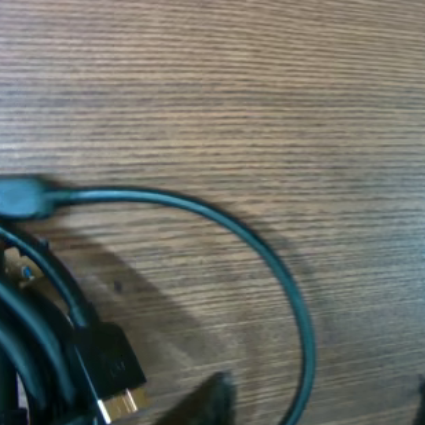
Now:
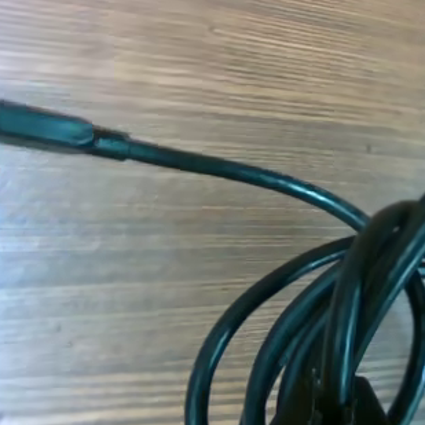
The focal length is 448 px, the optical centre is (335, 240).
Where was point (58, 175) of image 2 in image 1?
out of view
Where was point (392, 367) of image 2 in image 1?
out of view
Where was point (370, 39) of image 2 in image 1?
[112, 109]
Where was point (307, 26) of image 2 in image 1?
out of view
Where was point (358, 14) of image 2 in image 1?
[86, 72]
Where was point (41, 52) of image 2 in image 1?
out of view
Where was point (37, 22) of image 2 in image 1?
out of view
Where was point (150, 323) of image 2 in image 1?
out of view
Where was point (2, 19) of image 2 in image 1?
out of view
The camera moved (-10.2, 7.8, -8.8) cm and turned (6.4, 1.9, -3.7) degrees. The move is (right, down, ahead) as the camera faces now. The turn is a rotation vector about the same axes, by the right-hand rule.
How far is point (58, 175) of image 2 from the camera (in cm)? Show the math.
Same point in image 1: out of view, so can't triangulate
Depth ~ 18.8 cm
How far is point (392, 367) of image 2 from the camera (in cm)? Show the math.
Same point in image 1: out of view, so can't triangulate
Depth ~ 24.4 cm
